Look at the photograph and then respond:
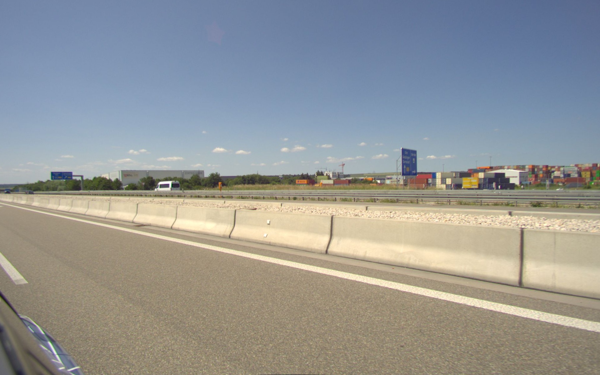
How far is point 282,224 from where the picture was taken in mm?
7979

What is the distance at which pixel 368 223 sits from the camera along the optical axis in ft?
21.0

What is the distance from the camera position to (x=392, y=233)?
19.8 ft

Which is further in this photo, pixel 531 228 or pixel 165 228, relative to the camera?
pixel 165 228

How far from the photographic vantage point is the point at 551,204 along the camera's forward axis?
2022 centimetres

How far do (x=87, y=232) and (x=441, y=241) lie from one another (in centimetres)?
1128

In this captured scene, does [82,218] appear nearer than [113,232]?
No

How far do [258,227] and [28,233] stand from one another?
8.51 metres

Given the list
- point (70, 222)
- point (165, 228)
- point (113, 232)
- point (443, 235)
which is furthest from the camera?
point (70, 222)

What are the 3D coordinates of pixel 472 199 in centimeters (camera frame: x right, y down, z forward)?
(1218, 89, 2139)

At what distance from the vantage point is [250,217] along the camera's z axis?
29.0 feet

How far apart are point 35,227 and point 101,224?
2.24m

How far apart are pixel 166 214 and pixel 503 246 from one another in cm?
1094

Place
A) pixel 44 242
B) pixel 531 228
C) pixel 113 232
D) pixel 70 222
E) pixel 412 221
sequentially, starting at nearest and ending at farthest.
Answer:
pixel 531 228 < pixel 412 221 < pixel 44 242 < pixel 113 232 < pixel 70 222

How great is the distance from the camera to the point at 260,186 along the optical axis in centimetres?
6021

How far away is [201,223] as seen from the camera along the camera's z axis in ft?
34.1

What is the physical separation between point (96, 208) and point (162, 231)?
9051 mm

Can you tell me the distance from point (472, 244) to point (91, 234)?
1115 cm

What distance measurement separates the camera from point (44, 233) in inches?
424

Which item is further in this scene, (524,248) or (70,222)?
(70,222)

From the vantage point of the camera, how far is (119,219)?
14.7 m

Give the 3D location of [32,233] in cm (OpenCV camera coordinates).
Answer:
(-927, 160, 1099)

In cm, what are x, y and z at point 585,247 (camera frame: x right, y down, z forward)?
(395, 81, 425)
